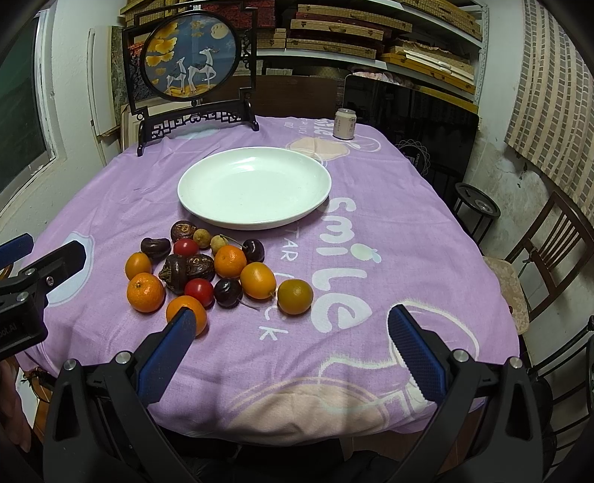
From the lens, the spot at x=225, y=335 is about 8.1 inches away.
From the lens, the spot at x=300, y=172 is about 16.9 inches away.
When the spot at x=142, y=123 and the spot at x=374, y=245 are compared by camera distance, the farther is the spot at x=142, y=123.
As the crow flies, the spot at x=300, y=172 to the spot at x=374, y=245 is 8.2 inches.
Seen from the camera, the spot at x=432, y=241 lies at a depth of 12.6 inches.
